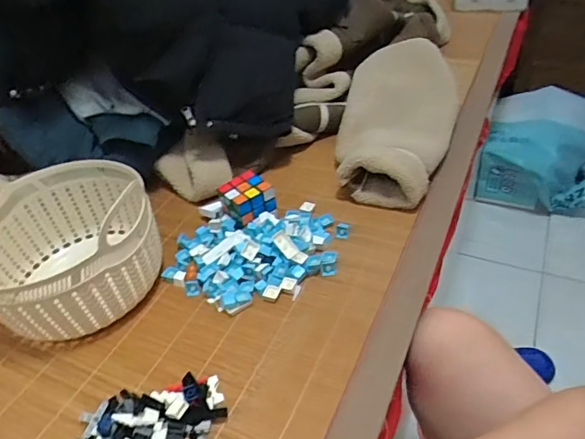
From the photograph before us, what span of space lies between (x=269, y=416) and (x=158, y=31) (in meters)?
0.549

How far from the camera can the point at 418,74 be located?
0.905 metres

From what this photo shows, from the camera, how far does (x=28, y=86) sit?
702 mm

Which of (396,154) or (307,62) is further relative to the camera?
(307,62)

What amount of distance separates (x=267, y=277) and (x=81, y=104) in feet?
1.288

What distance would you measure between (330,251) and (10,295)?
1.212ft

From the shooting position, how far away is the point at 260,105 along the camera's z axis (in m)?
0.815

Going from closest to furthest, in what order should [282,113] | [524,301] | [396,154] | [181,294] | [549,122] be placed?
[181,294] < [396,154] < [282,113] < [524,301] < [549,122]

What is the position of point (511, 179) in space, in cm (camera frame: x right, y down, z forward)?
(61.0, -11.1, 130.2)

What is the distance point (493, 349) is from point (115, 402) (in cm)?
41.4

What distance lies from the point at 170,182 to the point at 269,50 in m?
0.272

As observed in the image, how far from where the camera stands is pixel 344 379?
1.638 feet

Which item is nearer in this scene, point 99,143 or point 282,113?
point 99,143

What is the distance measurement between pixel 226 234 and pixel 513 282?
33.57 inches

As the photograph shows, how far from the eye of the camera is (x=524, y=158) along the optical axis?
4.183 ft

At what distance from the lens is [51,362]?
0.566 meters

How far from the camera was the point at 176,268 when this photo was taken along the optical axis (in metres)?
0.647

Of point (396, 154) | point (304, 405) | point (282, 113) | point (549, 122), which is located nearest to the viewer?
point (304, 405)

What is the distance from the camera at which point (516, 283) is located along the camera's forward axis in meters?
1.197

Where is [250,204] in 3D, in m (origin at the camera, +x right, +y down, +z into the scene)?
(-0.059, -0.021, 0.661)

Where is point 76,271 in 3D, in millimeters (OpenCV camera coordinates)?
(-227, 54, 509)

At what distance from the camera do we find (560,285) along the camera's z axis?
117.0 cm

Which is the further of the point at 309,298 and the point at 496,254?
the point at 496,254
